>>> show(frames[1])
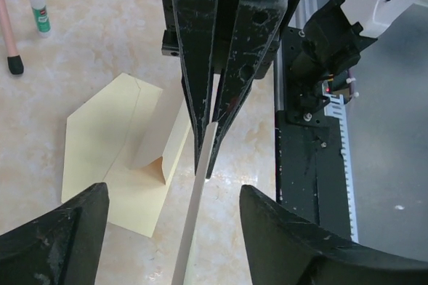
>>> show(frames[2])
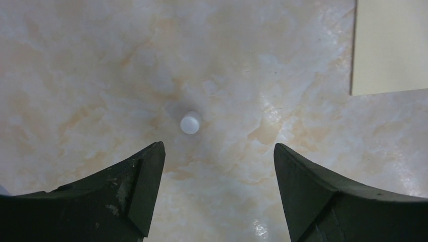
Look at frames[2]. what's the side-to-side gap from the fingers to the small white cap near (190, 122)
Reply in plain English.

About 1.1 in left.

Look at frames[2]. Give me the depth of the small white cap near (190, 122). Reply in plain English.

The depth is 9.0 in.

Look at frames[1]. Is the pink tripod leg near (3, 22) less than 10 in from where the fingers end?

nope

